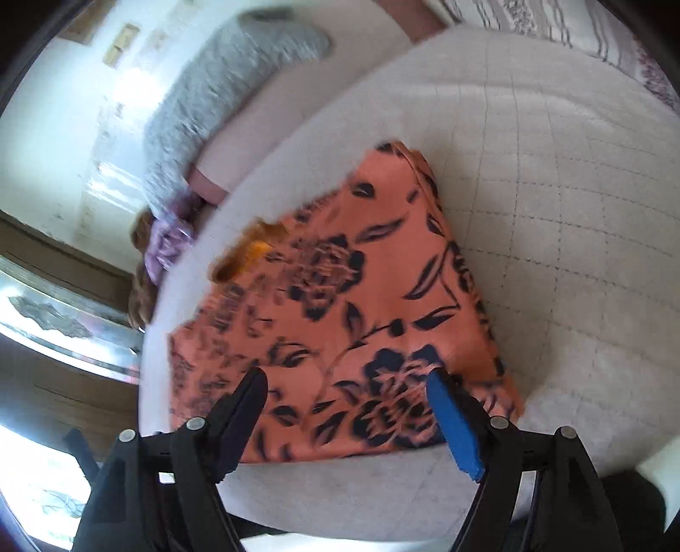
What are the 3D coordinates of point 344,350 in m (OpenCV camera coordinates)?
(0.000, 0.033, 0.165)

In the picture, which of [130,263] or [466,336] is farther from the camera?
[130,263]

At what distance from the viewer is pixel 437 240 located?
0.143m

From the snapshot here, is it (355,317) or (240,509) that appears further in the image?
(240,509)

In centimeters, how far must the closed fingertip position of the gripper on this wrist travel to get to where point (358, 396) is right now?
2.8

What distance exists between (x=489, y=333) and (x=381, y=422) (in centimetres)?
7.3

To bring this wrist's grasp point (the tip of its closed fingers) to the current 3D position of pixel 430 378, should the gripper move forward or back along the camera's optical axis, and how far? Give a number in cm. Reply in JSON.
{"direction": "back", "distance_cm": 2.3}

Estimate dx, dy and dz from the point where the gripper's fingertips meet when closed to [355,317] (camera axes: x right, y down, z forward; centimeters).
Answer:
(0.6, -2.4, 4.0)

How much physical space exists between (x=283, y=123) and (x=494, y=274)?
59.8 centimetres

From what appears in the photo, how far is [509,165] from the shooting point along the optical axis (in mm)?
156

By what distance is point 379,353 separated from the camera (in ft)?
0.480

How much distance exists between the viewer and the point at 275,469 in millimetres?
197

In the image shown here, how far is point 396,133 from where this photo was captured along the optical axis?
0.258 m

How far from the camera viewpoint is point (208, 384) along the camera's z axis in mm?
265

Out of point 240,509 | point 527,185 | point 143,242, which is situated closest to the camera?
point 527,185

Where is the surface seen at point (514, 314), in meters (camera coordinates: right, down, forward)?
(0.099, 0.010, 0.130)

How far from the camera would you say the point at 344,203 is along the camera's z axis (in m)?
0.220

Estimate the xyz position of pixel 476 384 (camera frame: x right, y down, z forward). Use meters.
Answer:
(0.058, 0.038, 0.101)

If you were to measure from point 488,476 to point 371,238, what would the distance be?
163 mm

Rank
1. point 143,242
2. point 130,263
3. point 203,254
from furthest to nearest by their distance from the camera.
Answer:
1. point 130,263
2. point 143,242
3. point 203,254

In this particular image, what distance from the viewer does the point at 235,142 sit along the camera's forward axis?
1.759ft

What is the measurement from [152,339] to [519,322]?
91.7 cm

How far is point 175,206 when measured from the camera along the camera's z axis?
632mm

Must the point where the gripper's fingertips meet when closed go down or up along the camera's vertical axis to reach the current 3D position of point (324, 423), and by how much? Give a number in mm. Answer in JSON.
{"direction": "down", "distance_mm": 42}

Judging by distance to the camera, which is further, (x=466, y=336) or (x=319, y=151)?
(x=319, y=151)

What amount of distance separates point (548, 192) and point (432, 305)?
0.123 metres

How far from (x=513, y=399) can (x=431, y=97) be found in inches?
13.03
